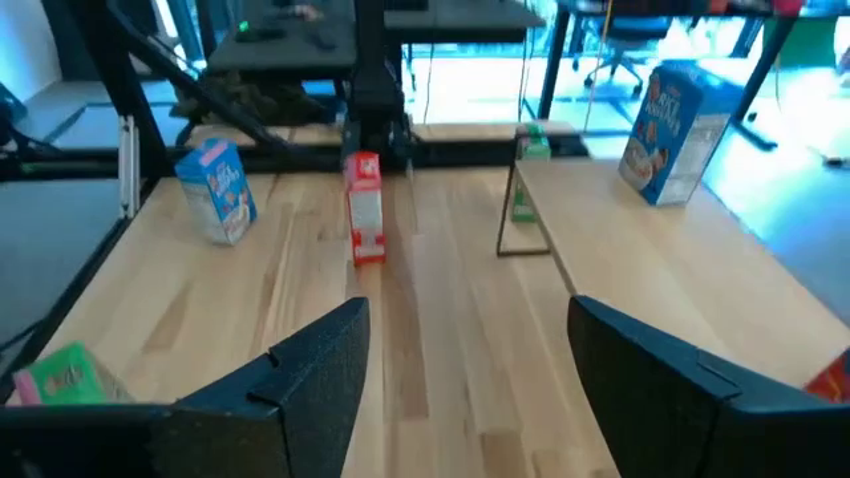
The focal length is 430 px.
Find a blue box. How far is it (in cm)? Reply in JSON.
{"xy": [210, 173], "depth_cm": 52.8}
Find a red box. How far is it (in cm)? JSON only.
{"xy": [361, 161], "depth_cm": 52.7}
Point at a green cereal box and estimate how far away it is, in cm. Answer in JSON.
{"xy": [67, 379], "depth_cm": 29.9}
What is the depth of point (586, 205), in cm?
43.9
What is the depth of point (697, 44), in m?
3.337
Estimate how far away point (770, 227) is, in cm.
209.7
